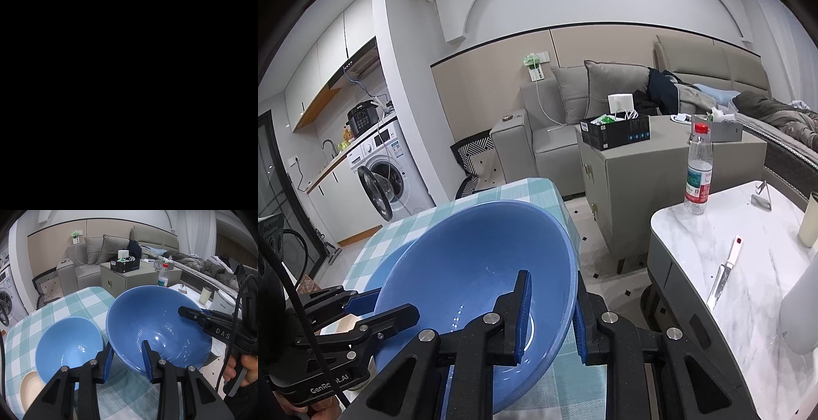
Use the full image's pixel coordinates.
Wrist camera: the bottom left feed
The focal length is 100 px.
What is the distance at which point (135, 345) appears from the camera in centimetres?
17.5

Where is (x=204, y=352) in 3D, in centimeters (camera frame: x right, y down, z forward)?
(11.7, 5.4, 11.1)

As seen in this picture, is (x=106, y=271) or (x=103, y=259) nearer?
(x=106, y=271)

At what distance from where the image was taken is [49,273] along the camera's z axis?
3.697 ft

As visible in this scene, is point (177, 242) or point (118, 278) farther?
point (177, 242)

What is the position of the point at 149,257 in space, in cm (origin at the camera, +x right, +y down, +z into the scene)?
(31.4, -86.9, 123.2)

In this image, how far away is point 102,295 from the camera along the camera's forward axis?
1.530 feet

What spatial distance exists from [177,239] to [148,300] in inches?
140.31

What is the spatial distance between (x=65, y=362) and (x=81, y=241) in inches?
67.99

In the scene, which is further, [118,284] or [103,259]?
[103,259]

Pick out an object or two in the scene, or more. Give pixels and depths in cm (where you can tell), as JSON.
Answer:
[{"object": "white appliance", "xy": [223, 305]}, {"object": "cup", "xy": [205, 297], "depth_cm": 59.9}, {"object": "cream plate", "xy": [30, 389]}, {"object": "teal checked cloth", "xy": [67, 307], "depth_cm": 39.4}]

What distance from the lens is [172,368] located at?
2.59 inches

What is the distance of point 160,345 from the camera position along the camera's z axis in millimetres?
189

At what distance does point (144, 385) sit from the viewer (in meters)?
0.20

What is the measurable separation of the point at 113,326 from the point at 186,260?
172.0 centimetres

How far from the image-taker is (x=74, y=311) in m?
0.38

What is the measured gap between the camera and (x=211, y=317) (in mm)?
101

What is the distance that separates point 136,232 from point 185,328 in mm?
2117
